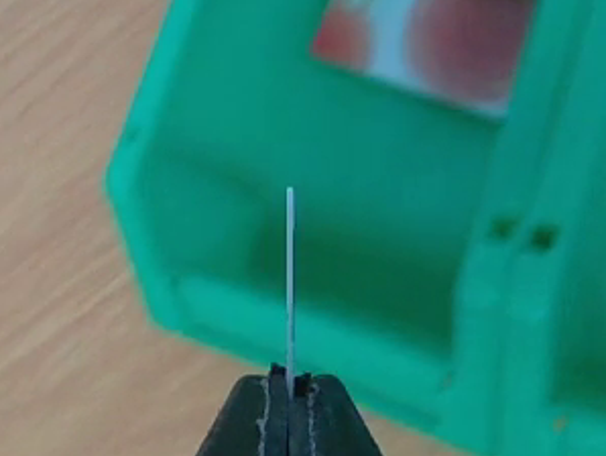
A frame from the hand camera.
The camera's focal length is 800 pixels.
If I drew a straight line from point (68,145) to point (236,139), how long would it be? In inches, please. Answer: About 4.4 inches.
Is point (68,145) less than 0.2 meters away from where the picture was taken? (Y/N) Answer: N.
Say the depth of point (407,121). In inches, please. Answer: About 11.1 inches.
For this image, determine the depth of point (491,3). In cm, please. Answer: About 26.9 centimeters.
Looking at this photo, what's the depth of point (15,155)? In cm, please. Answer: About 35.9 centimeters.
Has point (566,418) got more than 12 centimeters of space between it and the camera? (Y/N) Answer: Y.
